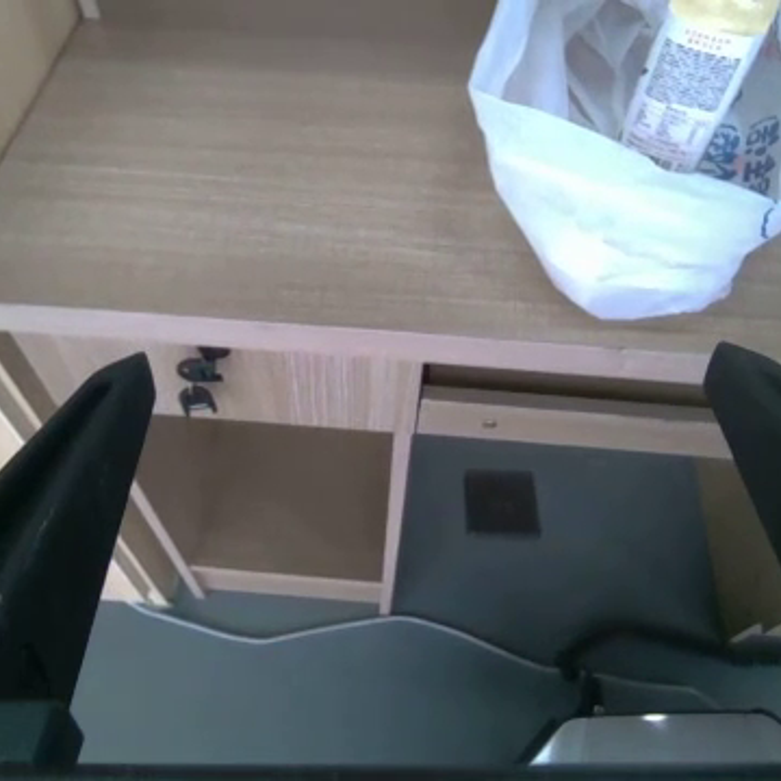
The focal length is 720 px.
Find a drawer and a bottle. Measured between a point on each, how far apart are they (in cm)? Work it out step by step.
Drawer: pixel (300, 389), depth ≈ 51.8 cm
Bottle: pixel (703, 50), depth ≈ 42.2 cm
Gap across the image ≈ 31.9 cm
Depth gap = 51.8 − 42.2 = 9.6 cm
Straight-line distance = √(gap across the image² + depth gap²) = √(31.9² + 9.6²) = 33.3 cm
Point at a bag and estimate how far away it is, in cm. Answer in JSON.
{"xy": [643, 235], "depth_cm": 41.5}
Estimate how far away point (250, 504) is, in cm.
102.0
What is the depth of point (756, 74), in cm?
52.8
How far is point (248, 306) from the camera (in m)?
0.444
